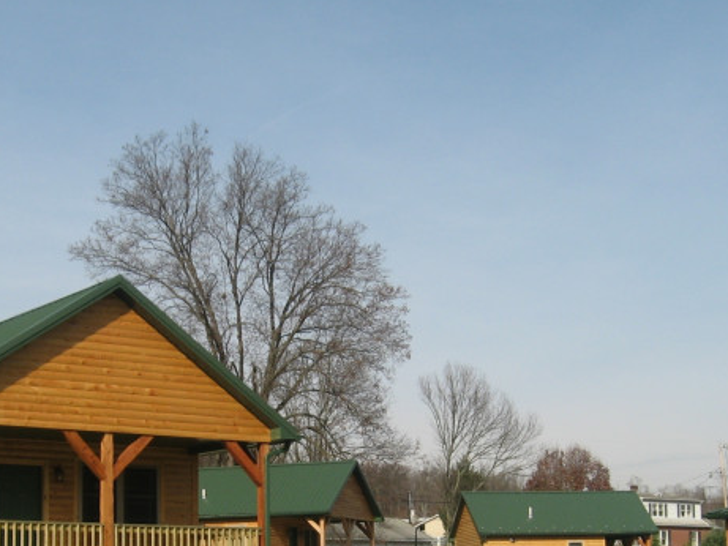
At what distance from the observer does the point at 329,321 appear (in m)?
50.8

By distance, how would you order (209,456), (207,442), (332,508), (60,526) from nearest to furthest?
(60,526)
(207,442)
(332,508)
(209,456)

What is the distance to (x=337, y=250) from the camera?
5120 cm

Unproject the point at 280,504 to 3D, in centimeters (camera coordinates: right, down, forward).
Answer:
(-327, 905, 5020)

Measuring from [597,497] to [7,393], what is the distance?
39.5m

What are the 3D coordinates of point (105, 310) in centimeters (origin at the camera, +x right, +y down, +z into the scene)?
(-470, 67, 2325)

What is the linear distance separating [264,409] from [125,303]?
3431 mm

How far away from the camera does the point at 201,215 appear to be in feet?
170

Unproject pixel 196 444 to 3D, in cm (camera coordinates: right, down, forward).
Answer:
(-342, 350, 2617)

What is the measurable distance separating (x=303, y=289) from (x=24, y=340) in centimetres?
2985

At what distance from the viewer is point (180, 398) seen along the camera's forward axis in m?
24.0

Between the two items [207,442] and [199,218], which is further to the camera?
[199,218]

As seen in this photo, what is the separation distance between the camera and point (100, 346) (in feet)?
75.7

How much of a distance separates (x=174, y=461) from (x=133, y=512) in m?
1.38

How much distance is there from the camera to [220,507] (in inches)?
2021

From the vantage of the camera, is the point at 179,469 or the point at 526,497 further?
the point at 526,497

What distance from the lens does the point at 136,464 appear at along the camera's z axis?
84.2ft

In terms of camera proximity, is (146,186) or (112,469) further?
(146,186)

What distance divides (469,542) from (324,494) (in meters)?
9.28

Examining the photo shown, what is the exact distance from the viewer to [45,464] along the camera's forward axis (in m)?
24.3

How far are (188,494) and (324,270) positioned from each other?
83.1 feet

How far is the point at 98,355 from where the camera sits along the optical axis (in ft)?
75.5

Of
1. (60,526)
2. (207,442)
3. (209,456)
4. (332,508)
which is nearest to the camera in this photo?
(60,526)
